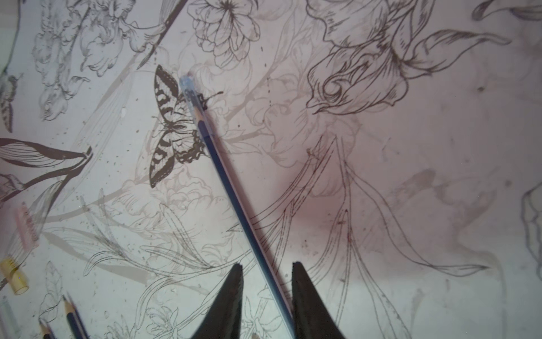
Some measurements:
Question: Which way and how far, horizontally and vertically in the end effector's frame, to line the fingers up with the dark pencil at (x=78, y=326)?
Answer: left 18.6cm, down 12.8cm

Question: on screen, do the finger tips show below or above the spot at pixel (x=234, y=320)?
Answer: above

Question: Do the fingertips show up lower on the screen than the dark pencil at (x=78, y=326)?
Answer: no

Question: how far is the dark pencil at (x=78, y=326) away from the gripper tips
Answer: 22.9cm

